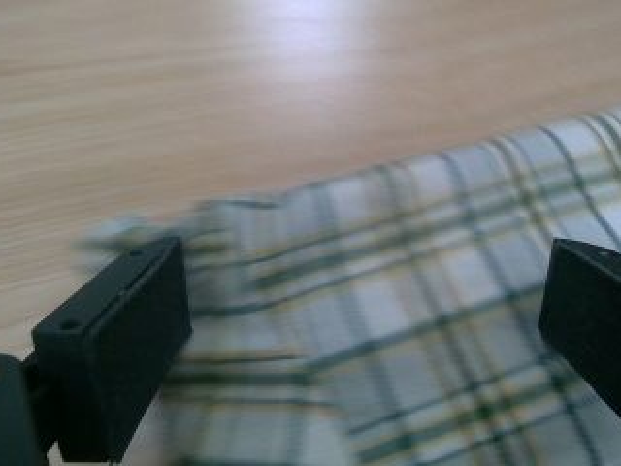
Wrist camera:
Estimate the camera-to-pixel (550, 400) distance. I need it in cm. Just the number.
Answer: 8.9
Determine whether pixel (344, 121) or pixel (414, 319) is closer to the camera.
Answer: pixel (414, 319)
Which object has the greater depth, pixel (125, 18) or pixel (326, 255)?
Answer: pixel (125, 18)
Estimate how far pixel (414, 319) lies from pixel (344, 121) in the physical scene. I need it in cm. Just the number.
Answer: 7.2
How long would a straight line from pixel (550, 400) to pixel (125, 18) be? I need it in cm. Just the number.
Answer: 19.6
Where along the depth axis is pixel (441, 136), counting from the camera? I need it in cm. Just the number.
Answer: 14.1
